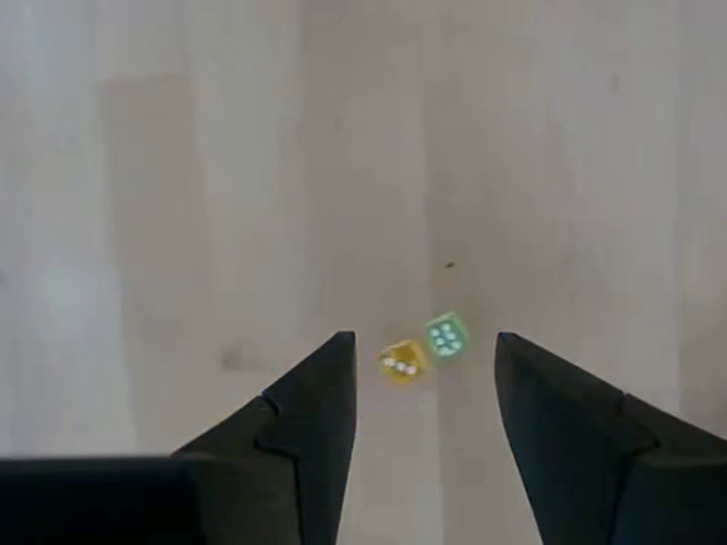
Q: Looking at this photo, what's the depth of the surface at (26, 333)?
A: about 24.3cm
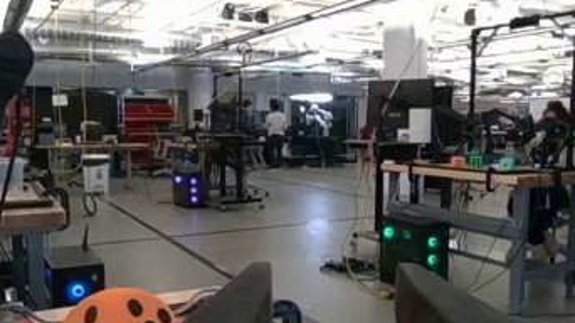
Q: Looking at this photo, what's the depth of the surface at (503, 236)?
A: about 314.6cm
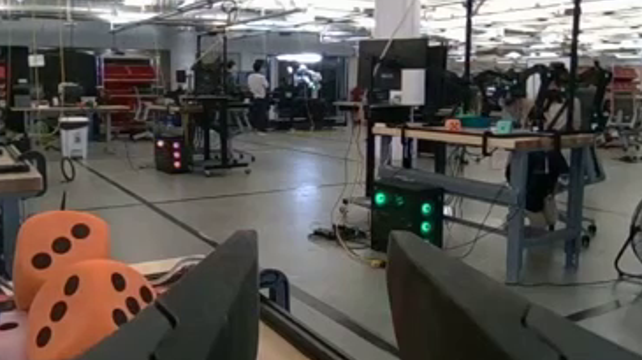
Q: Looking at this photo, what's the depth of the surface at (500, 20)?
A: about 454.3cm
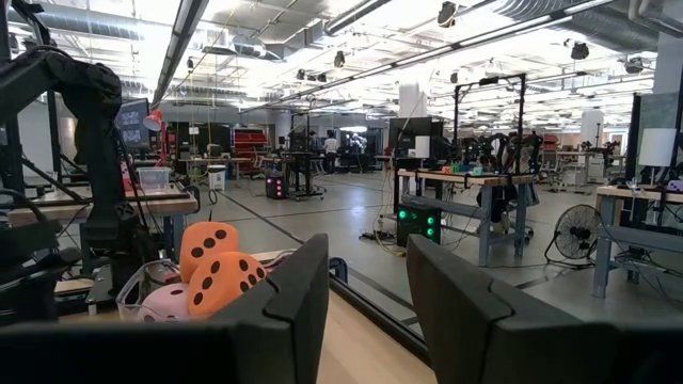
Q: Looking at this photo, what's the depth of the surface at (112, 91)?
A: about 57.7cm
